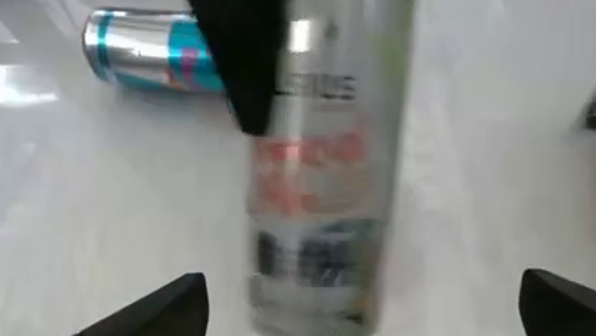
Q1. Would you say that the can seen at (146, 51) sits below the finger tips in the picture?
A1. No.

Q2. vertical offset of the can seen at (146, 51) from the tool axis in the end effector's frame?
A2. Move 0.054 meters up.

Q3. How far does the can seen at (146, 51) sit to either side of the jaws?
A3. 0.124 meters to the left, approximately.

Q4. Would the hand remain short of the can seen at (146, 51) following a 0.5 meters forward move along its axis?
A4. No.

